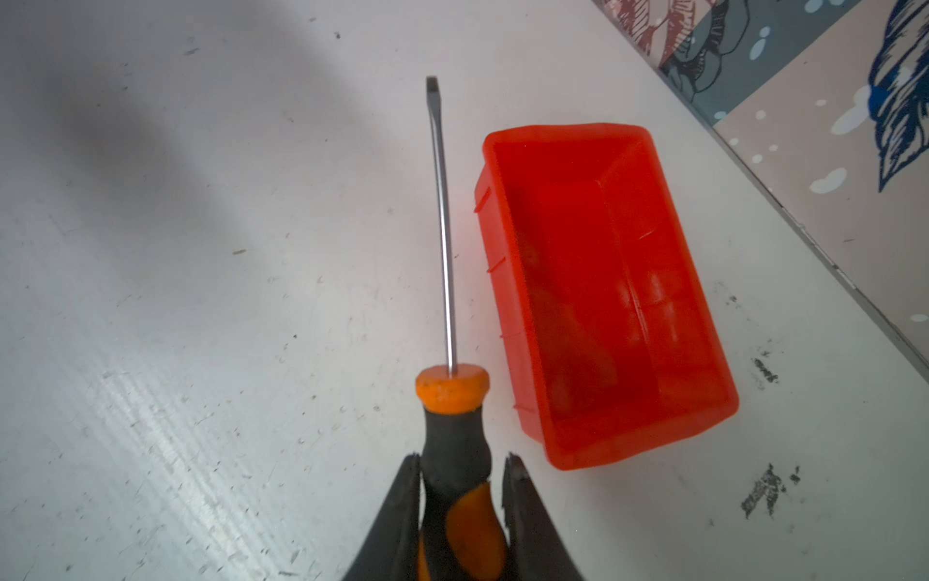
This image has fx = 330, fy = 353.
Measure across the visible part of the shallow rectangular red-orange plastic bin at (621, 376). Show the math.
Physical size ≈ 20.1 cm
Opposite edges: (534, 126), (642, 450)
Size in pixels = √((642 − 534)² + (450 − 126)²) = 342 px
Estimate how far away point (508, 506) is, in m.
0.081
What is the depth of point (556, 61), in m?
0.323
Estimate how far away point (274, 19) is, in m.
0.271
